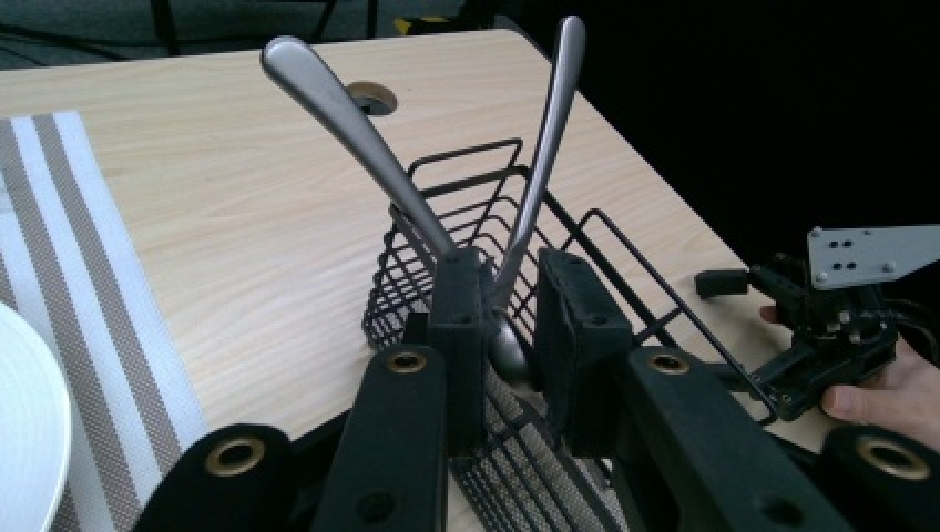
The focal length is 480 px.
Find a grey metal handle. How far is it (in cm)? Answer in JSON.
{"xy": [295, 67], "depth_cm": 16.1}
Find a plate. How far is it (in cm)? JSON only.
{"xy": [34, 389], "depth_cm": 21.1}
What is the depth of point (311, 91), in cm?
16.5
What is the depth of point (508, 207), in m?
0.411
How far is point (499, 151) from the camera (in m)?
0.450
